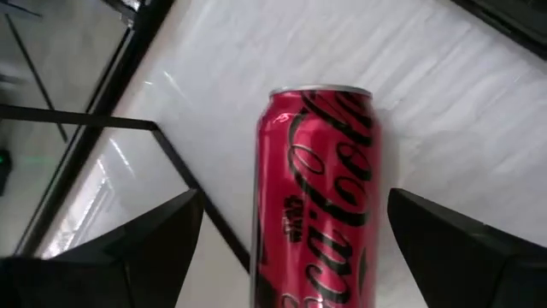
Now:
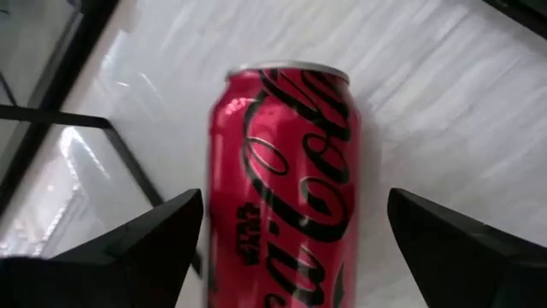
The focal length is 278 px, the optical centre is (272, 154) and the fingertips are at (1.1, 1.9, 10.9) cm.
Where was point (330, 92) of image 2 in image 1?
[357, 109]
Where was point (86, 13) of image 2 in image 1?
[138, 29]
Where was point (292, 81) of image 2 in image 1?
[327, 101]
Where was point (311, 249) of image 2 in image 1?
[342, 231]
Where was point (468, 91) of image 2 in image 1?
[476, 102]
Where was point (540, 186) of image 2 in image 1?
[539, 184]
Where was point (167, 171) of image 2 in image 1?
[209, 167]
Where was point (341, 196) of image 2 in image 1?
[366, 191]
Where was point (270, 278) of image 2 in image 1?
[310, 253]
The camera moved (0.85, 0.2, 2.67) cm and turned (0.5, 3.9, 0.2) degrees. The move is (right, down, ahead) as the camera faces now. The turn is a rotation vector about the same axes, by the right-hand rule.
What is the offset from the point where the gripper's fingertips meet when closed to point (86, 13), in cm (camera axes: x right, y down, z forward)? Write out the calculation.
Match in image 1: (138, 29)
Lens distortion: small
With the camera's turn undone = (138, 29) rotated by (-0.5, -3.9, -0.2) degrees = (114, 28)
Disparity in x = 114 − 86 = 28 px
Pixels from centre = 114 − 272 = -158 px
Depth = (focal length × move right − pixels from centre × move ahead) ÷ disparity = (278 × 0.85 − (-158) × 2.67) ÷ 28 = (236.3 − (-421.86)) ÷ 28 = 658.16 ÷ 28 = 23.5 cm
Right of the camera ≈ -15.9 cm
Down from the camera ≈ -12.1 cm
Offset = (right, down, depth) − fingertips = (-15.9, -12.1, 23.5) − (1.1, 1.9, 10.9) = (-17.0, -14.0, 12.6) cm
Between the fingers? no
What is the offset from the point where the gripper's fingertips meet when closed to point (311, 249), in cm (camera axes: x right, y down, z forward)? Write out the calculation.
Match in image 1: (342, 231)
Lens distortion: small
With the camera's turn undone = (342, 231) rotated by (-0.5, -3.9, -0.2) degrees = (323, 232)
Disparity in y = 232 − 249 = -17 px
Pixels from centre = 232 − 154 = 78 px
Depth = (focal length × move down − pixels from centre × move ahead) ÷ disparity = (278 × 0.2 − 78 × 2.67) ÷ (-17) = (55.6 − 208.26) ÷ (-17) = -152.66 ÷ (-17) = 9.0 cm
Right of the camera = (x − centre x) × depth ÷ focal length = (311 − 272) × 9.0 ÷ 278 = 1.3 cm
Down from the camera = (y − centre y) × depth ÷ focal length = (249 − 154) × 9.0 ÷ 278 = 3.1 cm
Offset = (right, down, depth) − fingertips = (1.3, 3.1, 9.0) − (1.1, 1.9, 10.9) = (0.2, 1.2, -1.9) cm
Between the fingers? yes
